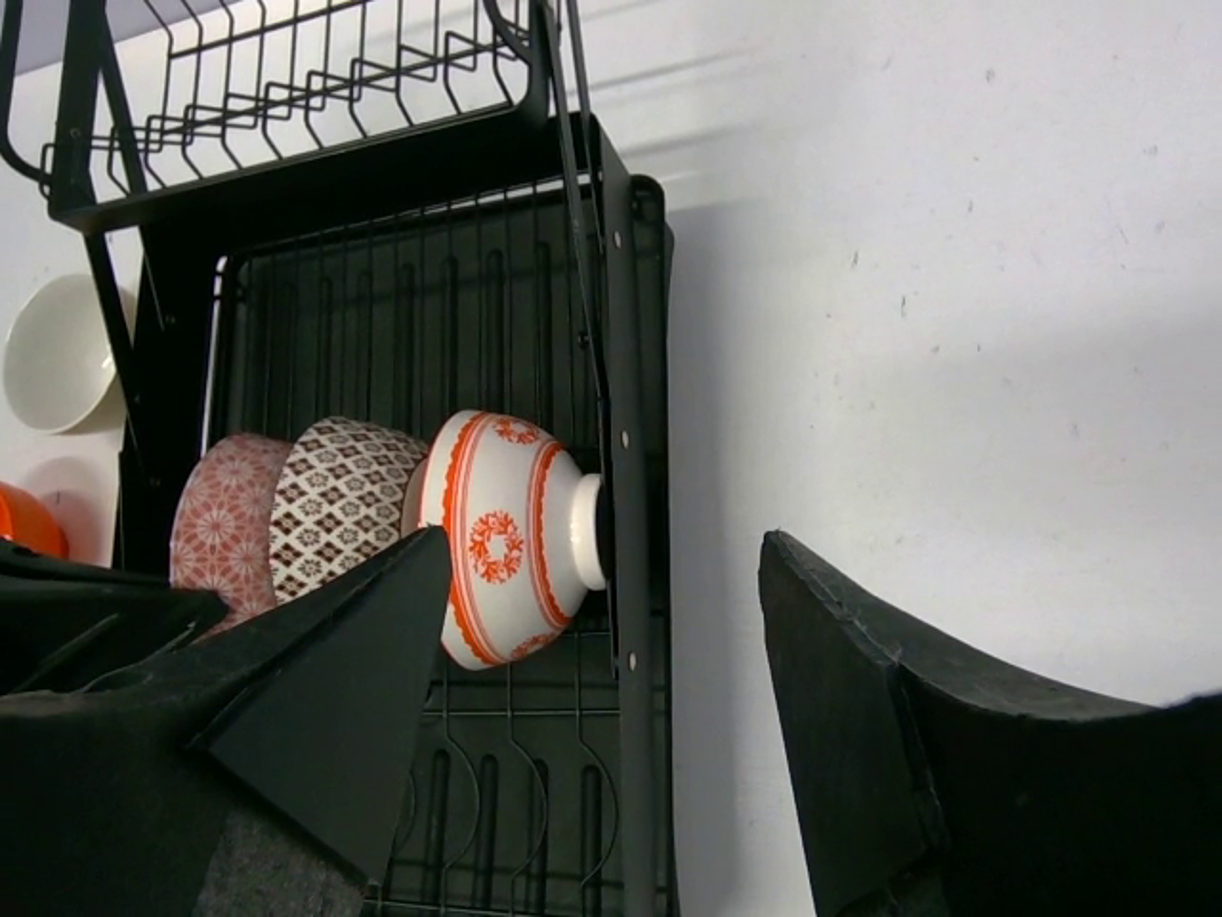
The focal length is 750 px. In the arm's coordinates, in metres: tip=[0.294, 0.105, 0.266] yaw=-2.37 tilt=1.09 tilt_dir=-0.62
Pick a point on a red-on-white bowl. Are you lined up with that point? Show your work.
Red-on-white bowl: at (510, 497)
Spot straight below the gripper: (783, 579)
Gap right in the picture ≈ -0.084 m
Gap up in the picture ≈ 0.029 m
Picture right, in the arm's axes = (cos(yaw), sin(yaw)) = (cos(-2.37), sin(-2.37)) = (-0.717, -0.697)
Picture up, in the arm's axes = (-sin(yaw), cos(yaw)) = (0.697, -0.717)
Move = gap right · picture right + gap up · picture up = -0.084 · (-0.717, -0.697) + 0.029 · (0.697, -0.717) = (0.080, 0.038) m
New position = tip + move = (0.294, 0.105) + (0.080, 0.038) = (0.374, 0.143) m
Length of the move = √(0.080² + 0.038²) = 0.089 m
Lined up (within 0.02 m)? 0.089 ≥ 0.02, so no
